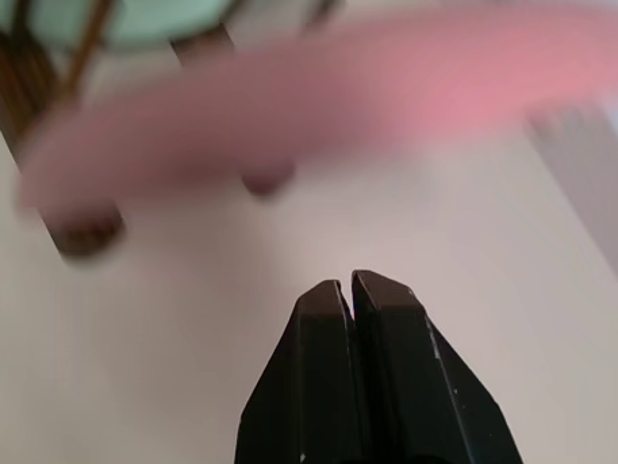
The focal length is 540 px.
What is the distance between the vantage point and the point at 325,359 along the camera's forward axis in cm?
6.8

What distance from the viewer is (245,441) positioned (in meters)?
0.06

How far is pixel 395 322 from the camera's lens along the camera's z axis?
0.07m

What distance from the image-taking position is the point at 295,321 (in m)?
0.08

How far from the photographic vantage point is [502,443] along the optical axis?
62 millimetres

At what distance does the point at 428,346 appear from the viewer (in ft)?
0.23
